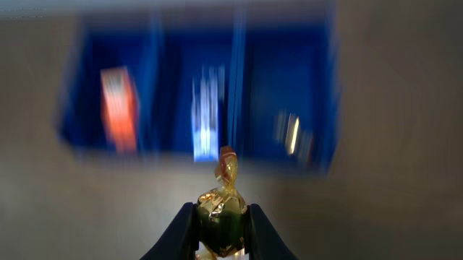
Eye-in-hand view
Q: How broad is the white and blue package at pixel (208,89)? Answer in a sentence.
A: The white and blue package at pixel (208,89) measures 3.1cm across.
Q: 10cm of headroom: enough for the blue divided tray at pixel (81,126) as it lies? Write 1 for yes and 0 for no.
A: 1
